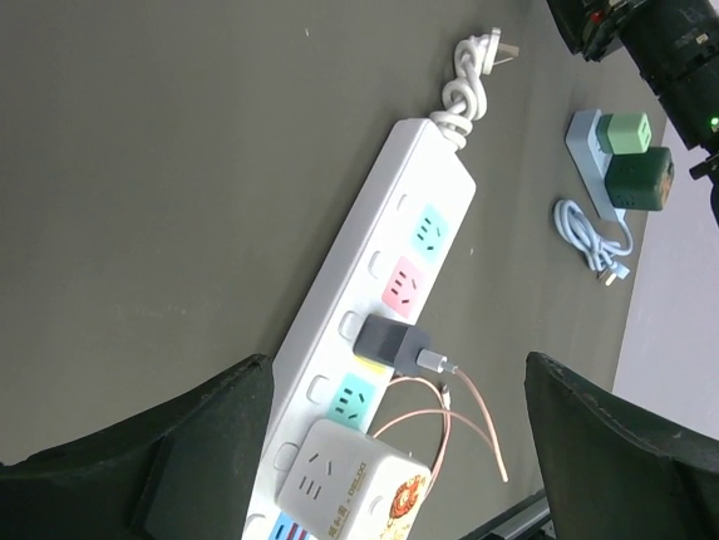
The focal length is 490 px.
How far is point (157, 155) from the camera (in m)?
0.225
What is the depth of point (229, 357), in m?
0.272
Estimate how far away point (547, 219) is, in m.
0.537
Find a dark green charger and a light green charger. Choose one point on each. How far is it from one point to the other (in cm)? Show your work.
Dark green charger: pixel (645, 180), depth ≈ 53.9 cm
Light green charger: pixel (629, 132), depth ≈ 50.3 cm
Offset across the image ≈ 5.4 cm
Depth offset = 53.9 − 50.3 = 3.6 cm
Straight-line distance = √(offset across the image² + depth offset²) = √(5.4² + 3.6²) = 6.5 cm
